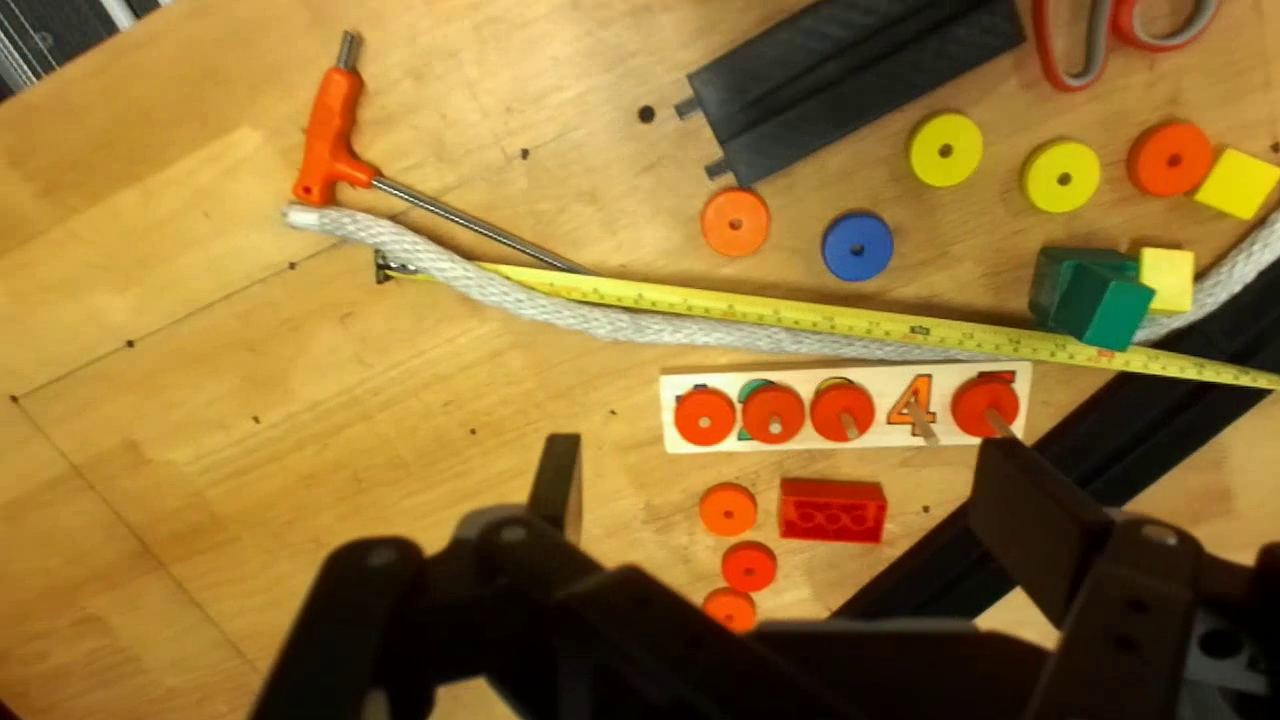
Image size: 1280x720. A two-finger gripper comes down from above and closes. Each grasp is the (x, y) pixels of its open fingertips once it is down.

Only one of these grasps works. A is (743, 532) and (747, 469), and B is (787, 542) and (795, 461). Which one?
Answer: B

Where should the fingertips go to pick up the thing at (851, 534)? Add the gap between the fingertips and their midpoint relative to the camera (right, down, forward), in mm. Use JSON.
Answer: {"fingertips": [[762, 490], [890, 520]], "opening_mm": 86, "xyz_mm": [118, 93, 476]}

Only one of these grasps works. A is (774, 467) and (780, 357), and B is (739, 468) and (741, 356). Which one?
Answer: A

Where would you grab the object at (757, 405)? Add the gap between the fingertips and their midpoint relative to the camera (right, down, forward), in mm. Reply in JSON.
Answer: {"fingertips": [[724, 422], [822, 406]], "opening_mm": 59, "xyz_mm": [77, 31, 440]}

